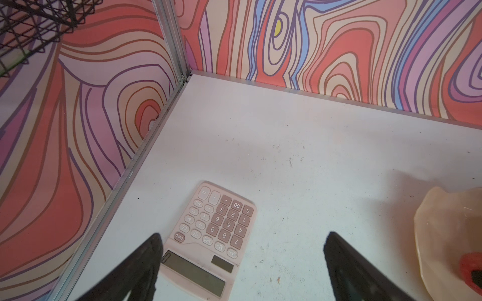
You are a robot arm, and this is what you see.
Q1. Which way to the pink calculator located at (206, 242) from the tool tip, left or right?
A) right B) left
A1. B) left

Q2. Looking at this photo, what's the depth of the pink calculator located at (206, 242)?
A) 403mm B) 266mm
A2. B) 266mm

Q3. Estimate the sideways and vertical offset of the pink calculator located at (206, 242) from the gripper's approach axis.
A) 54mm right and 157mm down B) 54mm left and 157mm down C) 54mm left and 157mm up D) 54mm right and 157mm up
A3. B) 54mm left and 157mm down

